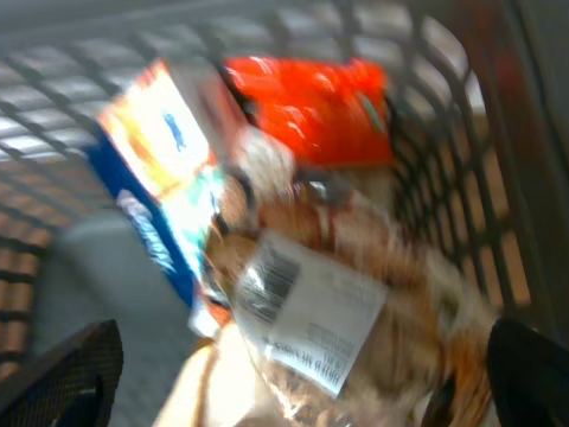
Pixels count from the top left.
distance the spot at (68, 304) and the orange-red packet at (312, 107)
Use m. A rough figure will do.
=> 0.32 metres
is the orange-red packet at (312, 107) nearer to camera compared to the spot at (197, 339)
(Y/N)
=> Y
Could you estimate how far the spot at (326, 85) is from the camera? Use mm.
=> 215 millimetres
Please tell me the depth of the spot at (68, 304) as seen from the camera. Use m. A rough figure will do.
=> 0.39 metres
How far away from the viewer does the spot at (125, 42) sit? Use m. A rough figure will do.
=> 0.21 metres
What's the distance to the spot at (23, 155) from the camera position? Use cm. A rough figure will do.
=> 27 centimetres
